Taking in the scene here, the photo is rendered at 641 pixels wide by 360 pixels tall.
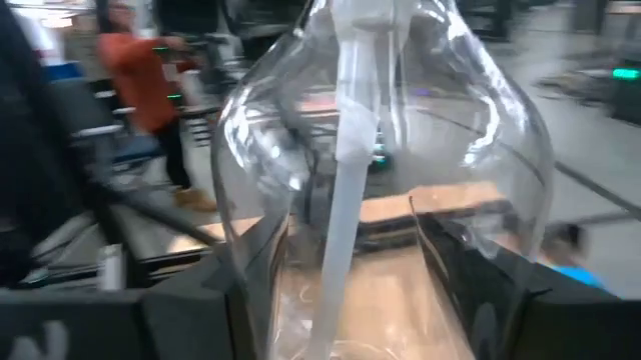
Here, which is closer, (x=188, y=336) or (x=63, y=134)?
(x=188, y=336)

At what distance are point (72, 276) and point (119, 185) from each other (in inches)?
12.06

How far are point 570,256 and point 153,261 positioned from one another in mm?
772

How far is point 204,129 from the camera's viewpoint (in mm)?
2314

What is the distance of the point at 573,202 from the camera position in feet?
6.845

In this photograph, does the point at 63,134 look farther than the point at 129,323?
Yes

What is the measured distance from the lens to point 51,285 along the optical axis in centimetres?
68.7

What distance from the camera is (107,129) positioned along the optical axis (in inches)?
112.88

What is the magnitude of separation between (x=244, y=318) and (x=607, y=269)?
7.008ft

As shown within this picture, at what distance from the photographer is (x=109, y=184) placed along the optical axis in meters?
0.552

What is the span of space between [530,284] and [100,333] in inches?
2.79

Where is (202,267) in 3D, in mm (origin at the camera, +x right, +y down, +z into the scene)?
(-24, 19, 67)

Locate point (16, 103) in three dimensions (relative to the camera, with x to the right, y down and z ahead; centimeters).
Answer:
(-43.4, -10.8, 45.8)

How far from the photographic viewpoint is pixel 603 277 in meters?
1.546

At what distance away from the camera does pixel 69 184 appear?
0.527m

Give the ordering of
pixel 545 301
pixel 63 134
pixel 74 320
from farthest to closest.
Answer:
pixel 63 134
pixel 545 301
pixel 74 320

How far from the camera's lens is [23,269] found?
2.180 ft

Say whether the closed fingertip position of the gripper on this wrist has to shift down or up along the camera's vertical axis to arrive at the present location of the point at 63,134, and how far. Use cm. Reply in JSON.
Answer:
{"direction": "up", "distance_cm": 8.7}

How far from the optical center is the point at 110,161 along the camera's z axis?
306.5cm

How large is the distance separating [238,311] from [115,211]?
2.061ft

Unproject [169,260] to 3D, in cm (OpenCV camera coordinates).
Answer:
(-32.2, 17.7, 68.9)

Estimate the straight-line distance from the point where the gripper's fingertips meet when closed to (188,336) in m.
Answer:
0.071

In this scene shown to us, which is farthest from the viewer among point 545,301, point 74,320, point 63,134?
point 63,134

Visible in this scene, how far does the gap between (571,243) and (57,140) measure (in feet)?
2.726

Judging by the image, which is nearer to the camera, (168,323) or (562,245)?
(168,323)

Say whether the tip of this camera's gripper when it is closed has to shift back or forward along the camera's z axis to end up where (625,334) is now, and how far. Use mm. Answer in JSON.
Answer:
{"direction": "back", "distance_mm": 66}

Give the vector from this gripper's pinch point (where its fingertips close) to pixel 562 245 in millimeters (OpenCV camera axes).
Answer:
(380, 90, 403)
